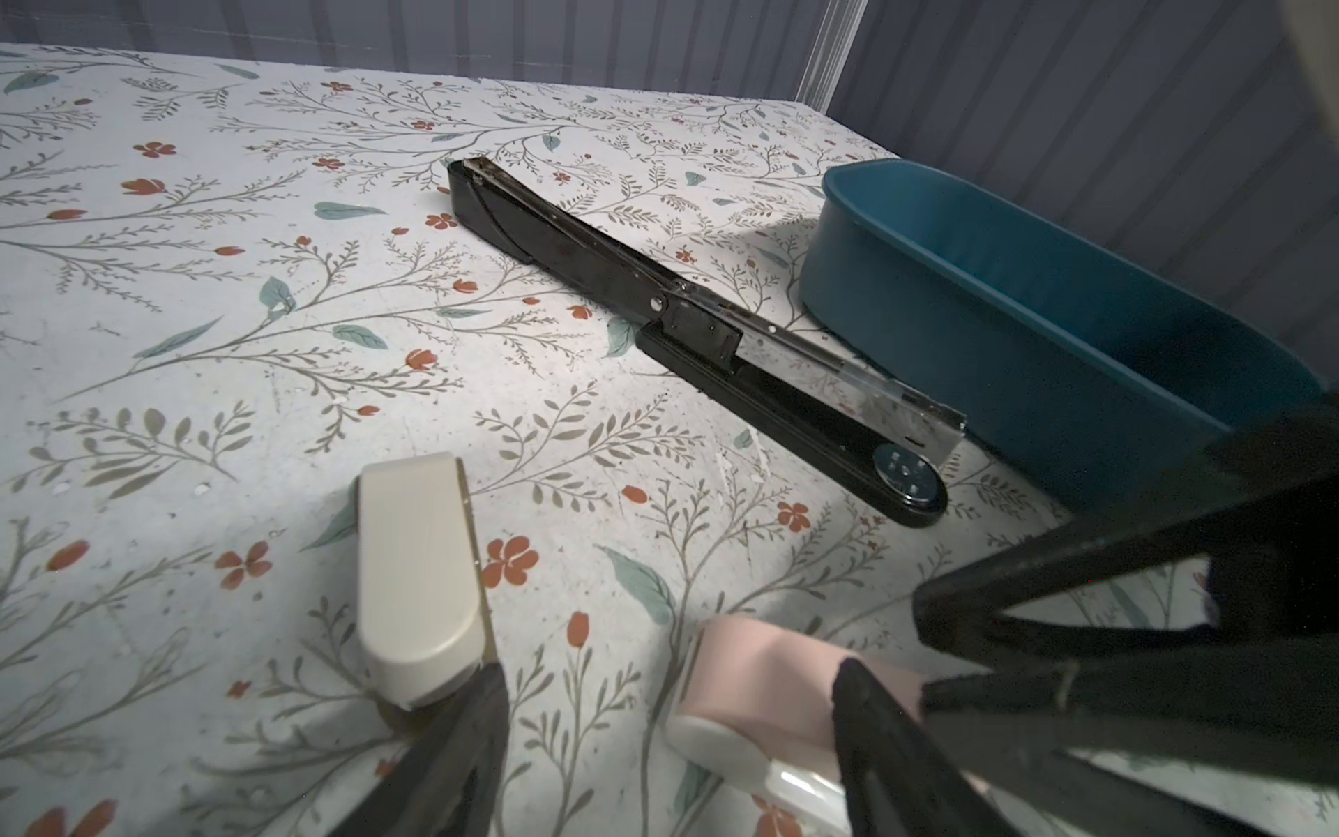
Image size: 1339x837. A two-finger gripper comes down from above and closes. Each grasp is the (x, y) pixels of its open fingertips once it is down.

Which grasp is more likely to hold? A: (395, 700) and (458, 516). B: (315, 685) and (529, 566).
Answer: B

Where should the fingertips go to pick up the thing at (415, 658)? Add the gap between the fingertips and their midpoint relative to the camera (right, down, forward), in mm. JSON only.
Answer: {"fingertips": [[325, 629], [520, 568]], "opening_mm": 46, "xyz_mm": [-63, 44, 123]}

